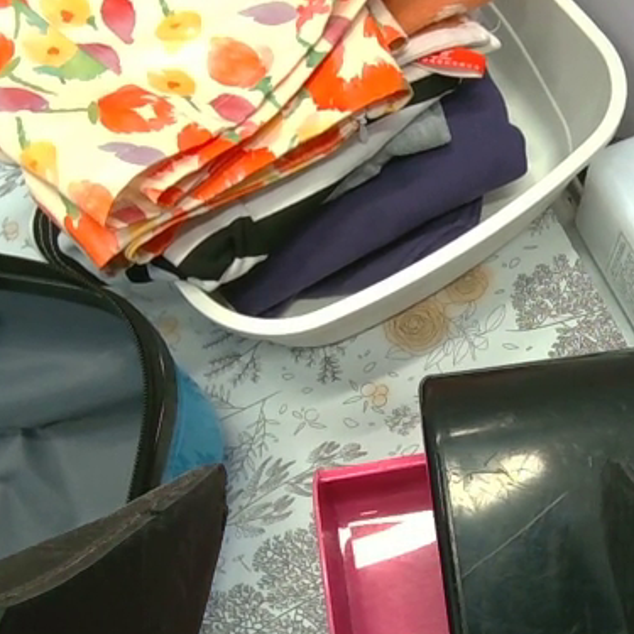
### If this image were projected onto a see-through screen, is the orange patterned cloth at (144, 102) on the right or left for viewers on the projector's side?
left

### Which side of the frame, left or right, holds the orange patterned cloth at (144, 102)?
left

